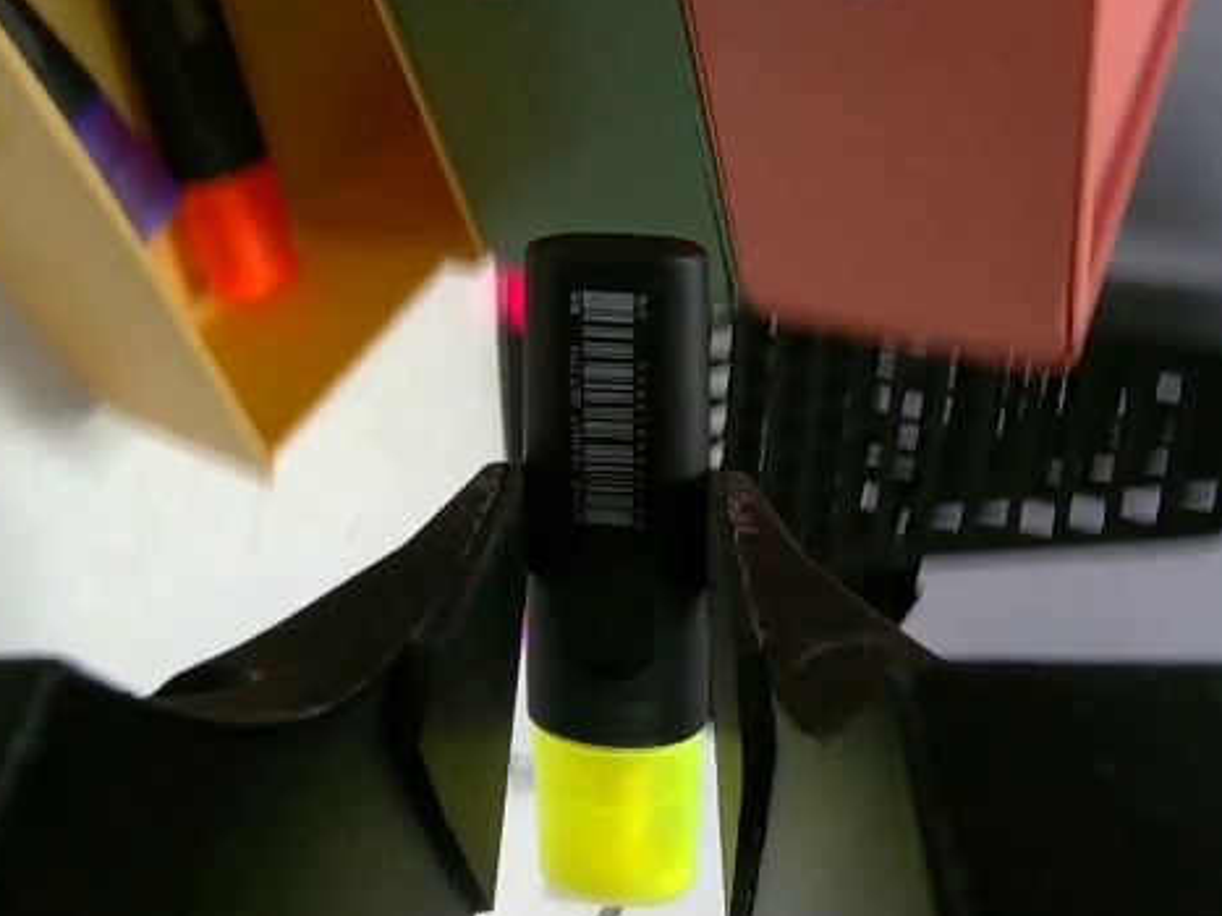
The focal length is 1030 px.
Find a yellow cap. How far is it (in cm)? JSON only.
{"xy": [618, 817], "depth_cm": 14.1}
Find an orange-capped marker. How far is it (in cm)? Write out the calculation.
Location: (208, 132)
Edges: (142, 95), (240, 67)
Apparent size = √((240 − 142)² + (95 − 67)²) = 102 px
Physical size ≈ 2.4 cm
Depth = focal length × physical size / apparent size = 1030 × 2.4 / 102 = 24.2 cm
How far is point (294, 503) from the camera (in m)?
0.327
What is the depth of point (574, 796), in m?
0.142
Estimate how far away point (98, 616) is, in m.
0.271
